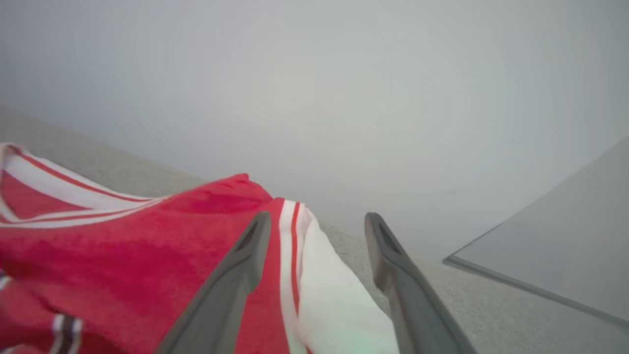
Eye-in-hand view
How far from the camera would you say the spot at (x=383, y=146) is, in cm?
30.4

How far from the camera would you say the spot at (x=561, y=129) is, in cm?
25.3

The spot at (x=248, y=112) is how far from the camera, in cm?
30.2

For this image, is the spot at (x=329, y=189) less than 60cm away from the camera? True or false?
True.

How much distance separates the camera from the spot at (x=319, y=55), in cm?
24.5

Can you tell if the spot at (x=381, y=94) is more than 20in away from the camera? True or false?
False.

